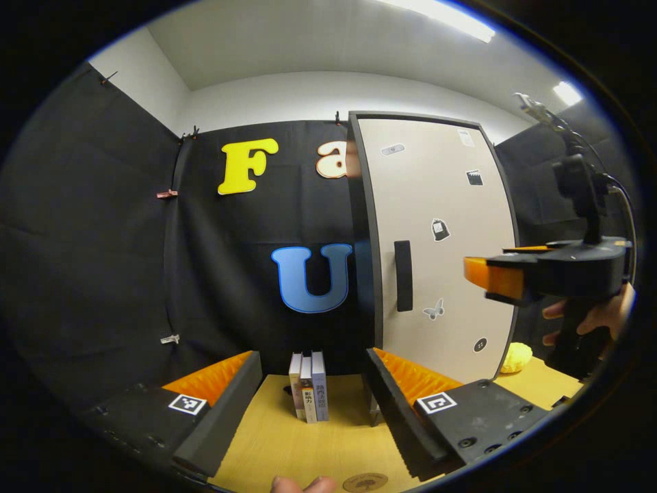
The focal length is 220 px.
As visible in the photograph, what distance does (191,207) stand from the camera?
2.695 feet

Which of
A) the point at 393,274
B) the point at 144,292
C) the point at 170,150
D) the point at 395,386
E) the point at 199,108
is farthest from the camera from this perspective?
the point at 199,108

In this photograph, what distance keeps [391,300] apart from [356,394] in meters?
0.556

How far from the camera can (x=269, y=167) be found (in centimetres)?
90.7

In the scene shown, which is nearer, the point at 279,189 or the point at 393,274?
the point at 393,274

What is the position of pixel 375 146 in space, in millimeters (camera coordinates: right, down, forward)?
(108, -250, 433)

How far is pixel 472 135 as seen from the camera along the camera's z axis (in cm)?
43.5

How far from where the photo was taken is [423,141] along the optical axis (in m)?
0.434

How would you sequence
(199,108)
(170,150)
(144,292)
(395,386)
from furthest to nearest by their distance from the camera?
(199,108) > (170,150) > (144,292) > (395,386)

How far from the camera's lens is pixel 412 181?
0.423 m

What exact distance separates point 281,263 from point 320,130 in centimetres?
76.2

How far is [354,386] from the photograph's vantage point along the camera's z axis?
697 millimetres

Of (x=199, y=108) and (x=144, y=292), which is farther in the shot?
(x=199, y=108)

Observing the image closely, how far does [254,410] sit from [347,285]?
0.658 m

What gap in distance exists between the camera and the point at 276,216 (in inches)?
34.72

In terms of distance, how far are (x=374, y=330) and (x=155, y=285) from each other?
83.3 centimetres

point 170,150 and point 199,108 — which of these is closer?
point 170,150

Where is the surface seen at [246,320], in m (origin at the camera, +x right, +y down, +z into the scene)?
(-0.339, 0.352, 0.816)

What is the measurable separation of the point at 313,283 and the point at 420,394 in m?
0.789

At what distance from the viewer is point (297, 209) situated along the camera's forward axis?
0.897 metres

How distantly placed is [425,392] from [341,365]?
902 millimetres

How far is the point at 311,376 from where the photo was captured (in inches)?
18.02

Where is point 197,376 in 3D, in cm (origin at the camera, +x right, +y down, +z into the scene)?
(-7.6, 8.9, 9.1)
